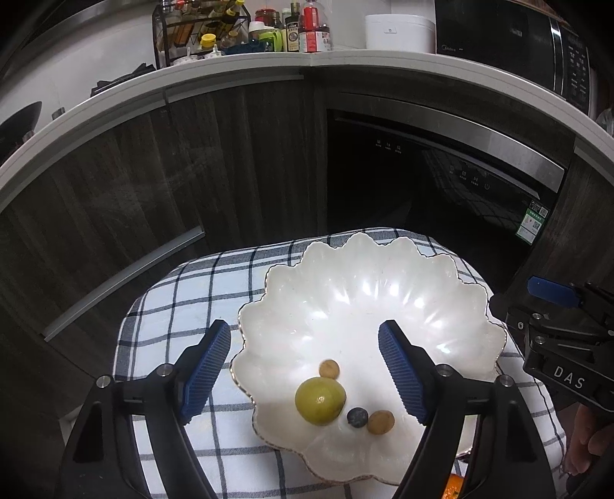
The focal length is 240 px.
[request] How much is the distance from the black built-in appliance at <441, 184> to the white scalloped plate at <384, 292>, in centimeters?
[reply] Just about 31 cm.
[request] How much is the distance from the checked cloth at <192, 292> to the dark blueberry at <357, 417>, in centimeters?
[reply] Just about 28 cm.
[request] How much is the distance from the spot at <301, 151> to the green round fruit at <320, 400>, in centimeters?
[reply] Just about 63 cm.
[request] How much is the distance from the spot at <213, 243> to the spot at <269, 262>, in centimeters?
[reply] Just about 30 cm.
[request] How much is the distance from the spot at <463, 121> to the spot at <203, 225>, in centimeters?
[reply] Just about 62 cm.
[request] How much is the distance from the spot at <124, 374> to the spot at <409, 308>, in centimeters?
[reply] Just about 40 cm.
